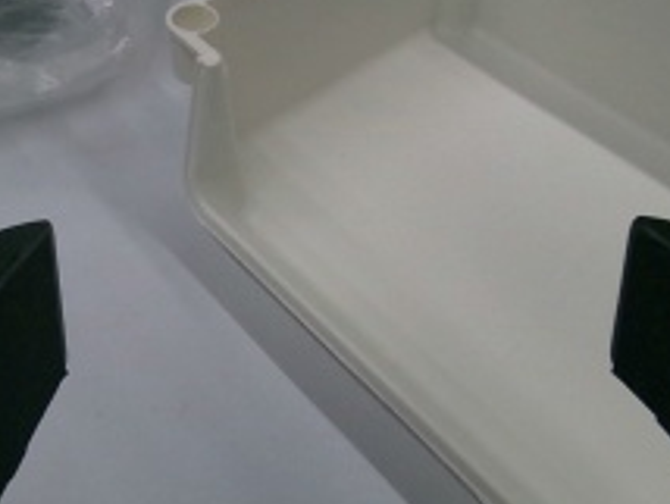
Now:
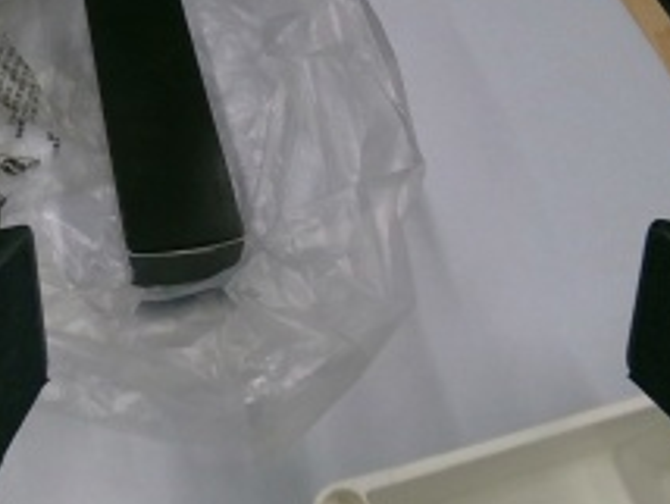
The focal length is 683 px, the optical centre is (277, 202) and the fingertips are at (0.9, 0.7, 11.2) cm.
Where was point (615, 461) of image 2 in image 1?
[433, 36]
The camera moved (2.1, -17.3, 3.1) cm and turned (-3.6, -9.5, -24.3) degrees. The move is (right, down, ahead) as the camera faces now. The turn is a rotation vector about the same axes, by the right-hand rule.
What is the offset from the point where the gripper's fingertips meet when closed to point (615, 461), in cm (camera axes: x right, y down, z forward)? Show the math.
In image 1: (433, 36)
Lens distortion: small
With the camera's turn undone = (433, 36) rotated by (3.6, 9.5, 24.3) degrees = (628, 90)
Parallax in y = 90 - 461 = -371 px
Pixels from centre = 90 - 202 = -112 px
Depth = (focal length * move down - pixels from centre * move ahead) / parallax = (683 * (-17.3) - (-112) * 3.1) / (-371) = (-11815.9 - (-347.2)) / (-371) = -11468.7 / (-371) = 30.9 cm
Right of the camera ≈ 15.4 cm
Down from the camera ≈ 11.9 cm
Offset = (right, down, depth) - fingertips = (15.4, 11.9, 30.9) - (0.9, 0.7, 11.2) = (14.5, 11.2, 19.7) cm
Is that point where the fingertips would close? no
